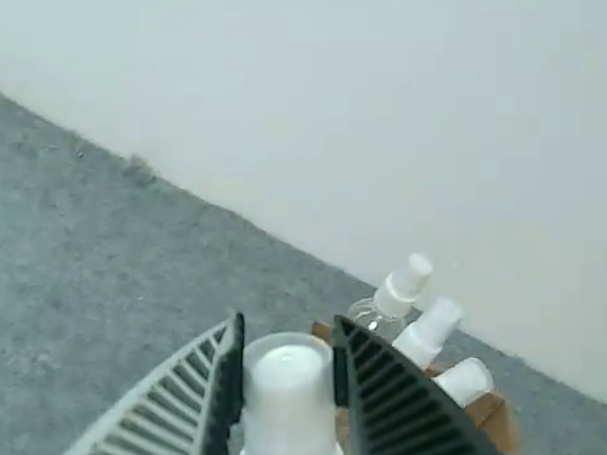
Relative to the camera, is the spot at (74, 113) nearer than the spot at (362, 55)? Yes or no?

No.

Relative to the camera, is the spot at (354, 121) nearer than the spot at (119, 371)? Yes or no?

No.

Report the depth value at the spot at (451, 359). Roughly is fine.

It's 55 centimetres away.

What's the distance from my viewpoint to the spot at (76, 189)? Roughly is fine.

The spot at (76, 189) sits about 54 centimetres away.

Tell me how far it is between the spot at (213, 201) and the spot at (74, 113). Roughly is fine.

approx 16 centimetres

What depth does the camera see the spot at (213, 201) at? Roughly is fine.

Somewhere near 61 centimetres.

